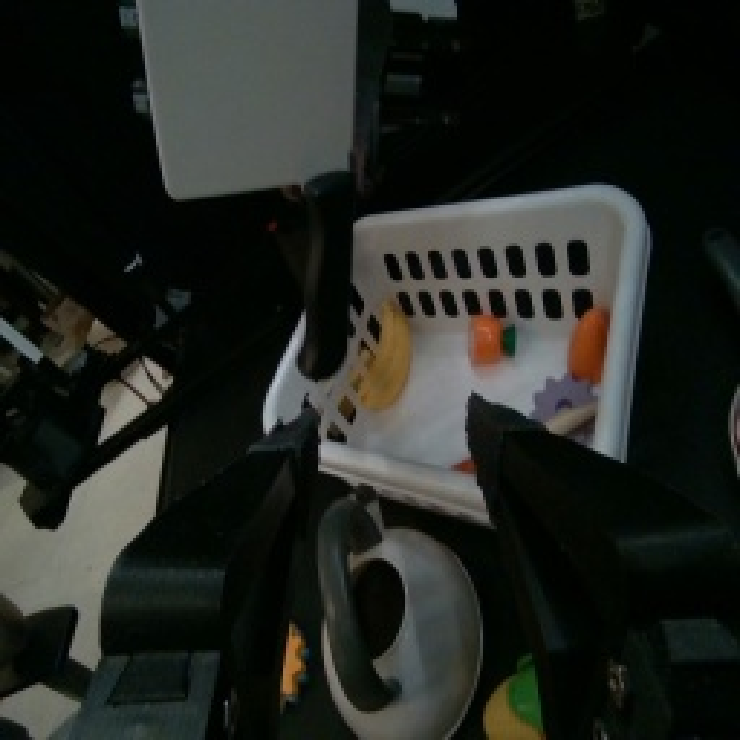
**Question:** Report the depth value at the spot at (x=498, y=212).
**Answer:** It's about 36.6 cm away.

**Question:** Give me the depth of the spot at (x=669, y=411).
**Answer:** 33.7 cm or so.

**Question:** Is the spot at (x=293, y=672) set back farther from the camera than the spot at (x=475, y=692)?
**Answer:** Yes.

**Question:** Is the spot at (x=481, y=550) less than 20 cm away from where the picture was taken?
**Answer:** No.

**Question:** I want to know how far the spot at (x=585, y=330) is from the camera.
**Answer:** It's roughly 35.5 cm from the lens.

